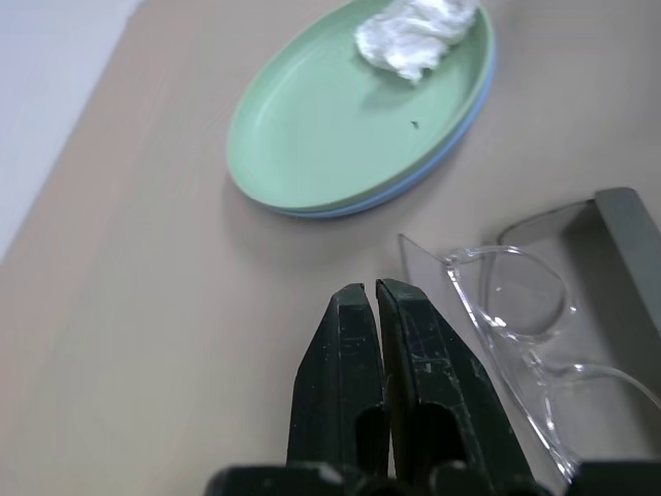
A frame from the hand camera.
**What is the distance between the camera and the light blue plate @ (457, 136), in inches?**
8.4in

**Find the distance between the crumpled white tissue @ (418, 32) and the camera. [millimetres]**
260mm

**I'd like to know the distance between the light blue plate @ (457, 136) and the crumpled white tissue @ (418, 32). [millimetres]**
94mm

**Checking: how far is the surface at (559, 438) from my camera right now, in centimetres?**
15.4cm

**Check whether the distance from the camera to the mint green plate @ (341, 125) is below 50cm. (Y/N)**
Y

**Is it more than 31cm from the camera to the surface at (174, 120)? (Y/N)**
Y

